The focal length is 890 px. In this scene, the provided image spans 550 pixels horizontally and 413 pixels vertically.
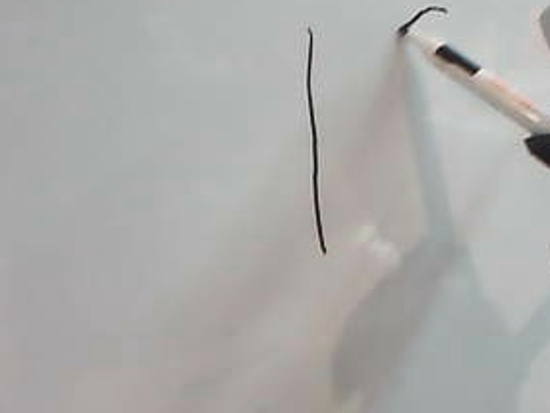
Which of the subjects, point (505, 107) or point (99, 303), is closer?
point (99, 303)

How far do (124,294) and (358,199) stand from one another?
0.14 metres

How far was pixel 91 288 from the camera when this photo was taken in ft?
1.58

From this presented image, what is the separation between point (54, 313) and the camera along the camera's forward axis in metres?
0.48

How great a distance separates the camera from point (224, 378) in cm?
51.9

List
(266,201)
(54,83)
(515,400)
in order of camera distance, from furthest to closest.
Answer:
1. (515,400)
2. (266,201)
3. (54,83)

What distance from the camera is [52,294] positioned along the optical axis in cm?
47.6

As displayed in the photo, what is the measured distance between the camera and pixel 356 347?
54.5 centimetres

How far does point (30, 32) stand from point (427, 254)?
26.0 centimetres

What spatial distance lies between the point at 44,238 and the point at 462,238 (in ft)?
0.81

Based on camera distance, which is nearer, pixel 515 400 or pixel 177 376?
pixel 177 376

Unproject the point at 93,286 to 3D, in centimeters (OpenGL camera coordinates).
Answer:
(-9.1, -4.0, -48.2)

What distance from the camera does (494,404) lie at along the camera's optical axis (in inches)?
23.27

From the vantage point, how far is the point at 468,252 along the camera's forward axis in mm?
561

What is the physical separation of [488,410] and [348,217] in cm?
17.4

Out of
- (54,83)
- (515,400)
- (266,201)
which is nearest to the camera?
(54,83)

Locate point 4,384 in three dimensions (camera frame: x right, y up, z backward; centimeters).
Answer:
(-13.0, -8.6, -47.7)

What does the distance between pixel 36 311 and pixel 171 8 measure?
16.5cm

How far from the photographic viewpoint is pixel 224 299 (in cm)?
51.0

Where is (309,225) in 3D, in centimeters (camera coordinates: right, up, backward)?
(2.0, -1.1, -51.8)

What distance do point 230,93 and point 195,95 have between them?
0.062 ft

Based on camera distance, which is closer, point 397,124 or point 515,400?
point 397,124

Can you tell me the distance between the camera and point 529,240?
0.58 meters
